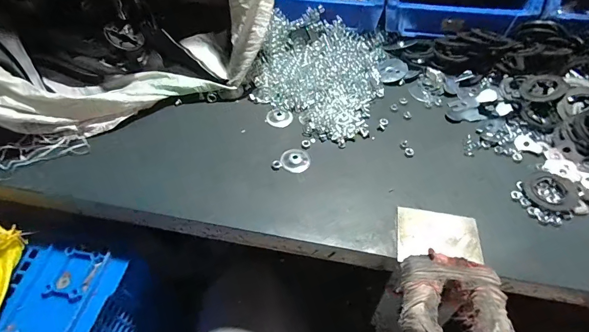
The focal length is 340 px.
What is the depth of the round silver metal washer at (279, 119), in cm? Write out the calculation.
Endpoints: (265, 118), (293, 118)
Physical size ≈ 3.6 cm
Apparent size = 293 - 265 = 28 px
Distance from the camera = focal length · physical size / apparent size = 340 · 3.6 / 28 = 43.7 cm
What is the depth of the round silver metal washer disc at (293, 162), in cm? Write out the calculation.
Endpoints: (279, 160), (310, 160)
Physical size ≈ 3.5 cm
Apparent size = 310 - 279 = 31 px
Distance from the camera = focal length · physical size / apparent size = 340 · 3.5 / 31 = 38.4 cm
